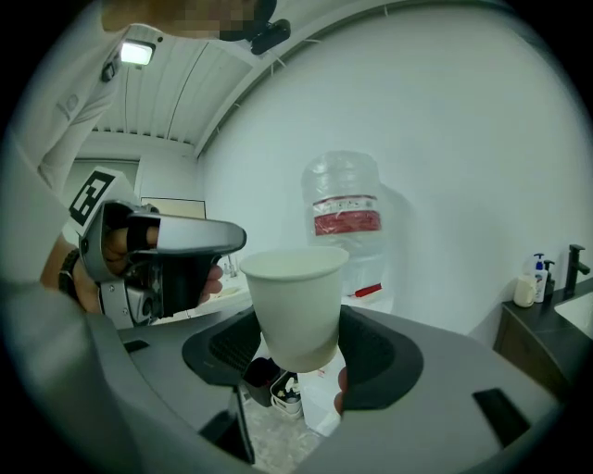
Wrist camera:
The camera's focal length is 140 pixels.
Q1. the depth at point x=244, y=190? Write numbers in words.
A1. forty-five inches

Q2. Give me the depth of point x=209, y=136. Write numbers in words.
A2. sixty-seven inches

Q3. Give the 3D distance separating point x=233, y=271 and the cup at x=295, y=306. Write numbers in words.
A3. fifty-two inches

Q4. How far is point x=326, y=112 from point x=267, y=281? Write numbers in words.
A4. thirty-seven inches

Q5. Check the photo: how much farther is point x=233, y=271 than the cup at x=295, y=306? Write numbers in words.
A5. forty-five inches

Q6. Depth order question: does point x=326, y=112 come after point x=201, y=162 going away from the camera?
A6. nope

